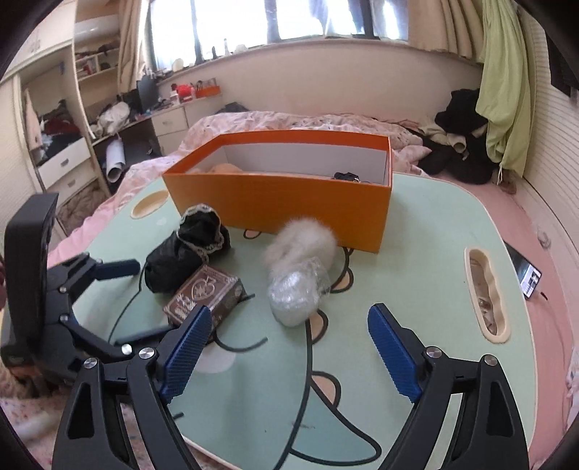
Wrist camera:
What is the direct line distance between the spot at pixel <294, 148> and the plastic wad at <295, 289>? In cm, please.
21.0 centimetres
What's the straight distance from the spot at <300, 238> over to the orange box at <289, 202>? In cm, please.
4.2 centimetres
Does the orange box at <289, 202> fall at a range of less than 43 centimetres from the camera?
yes
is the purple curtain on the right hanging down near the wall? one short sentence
the curtain hanging there is light green, not purple.
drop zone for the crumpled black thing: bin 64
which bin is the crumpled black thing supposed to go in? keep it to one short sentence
it should go in bin 64.
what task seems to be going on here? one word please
sorting
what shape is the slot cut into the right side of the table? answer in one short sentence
it's a long oval with rounded ends.
